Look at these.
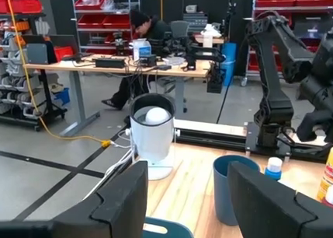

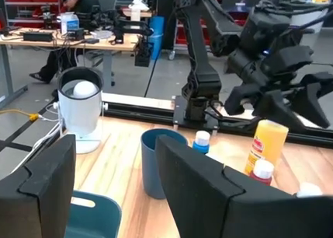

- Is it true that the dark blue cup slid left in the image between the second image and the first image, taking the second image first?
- No
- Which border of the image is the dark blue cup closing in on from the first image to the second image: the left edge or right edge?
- Left edge
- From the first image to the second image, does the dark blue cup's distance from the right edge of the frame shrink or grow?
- Grow
